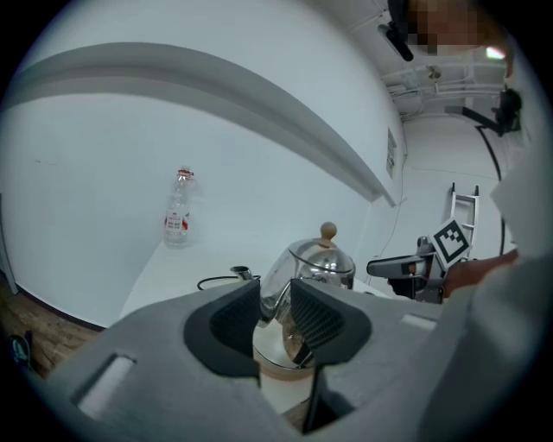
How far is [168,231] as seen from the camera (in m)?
0.383

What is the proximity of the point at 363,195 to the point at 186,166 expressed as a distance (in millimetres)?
1397

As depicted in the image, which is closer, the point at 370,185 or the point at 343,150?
the point at 343,150

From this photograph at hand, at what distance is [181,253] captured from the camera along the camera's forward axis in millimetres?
412

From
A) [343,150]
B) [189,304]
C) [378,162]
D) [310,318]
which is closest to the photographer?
[189,304]

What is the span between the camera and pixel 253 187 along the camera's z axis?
59.0cm

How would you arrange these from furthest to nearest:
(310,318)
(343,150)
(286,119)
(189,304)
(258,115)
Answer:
(343,150), (286,119), (258,115), (310,318), (189,304)

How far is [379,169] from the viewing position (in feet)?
3.033

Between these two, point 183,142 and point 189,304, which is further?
point 183,142

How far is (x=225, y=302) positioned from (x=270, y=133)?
0.677 m

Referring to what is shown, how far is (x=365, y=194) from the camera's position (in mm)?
1168

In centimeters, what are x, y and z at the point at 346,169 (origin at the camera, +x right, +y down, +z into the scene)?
(53.4, -39.1, 90.8)

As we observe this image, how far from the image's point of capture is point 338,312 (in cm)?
6.0

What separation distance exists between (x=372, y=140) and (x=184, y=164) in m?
1.238

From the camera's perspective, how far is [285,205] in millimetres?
703

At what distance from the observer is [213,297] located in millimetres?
73

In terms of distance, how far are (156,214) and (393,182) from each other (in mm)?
2081

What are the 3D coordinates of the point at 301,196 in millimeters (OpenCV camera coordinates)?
(139, -137, 741)

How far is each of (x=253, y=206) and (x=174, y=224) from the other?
0.341m

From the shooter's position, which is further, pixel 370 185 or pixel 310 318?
pixel 370 185

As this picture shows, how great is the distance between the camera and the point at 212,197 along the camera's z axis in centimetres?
51.0

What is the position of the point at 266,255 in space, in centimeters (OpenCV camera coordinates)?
(-5.3, 17.5, 63.1)

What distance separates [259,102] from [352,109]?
59.0 centimetres
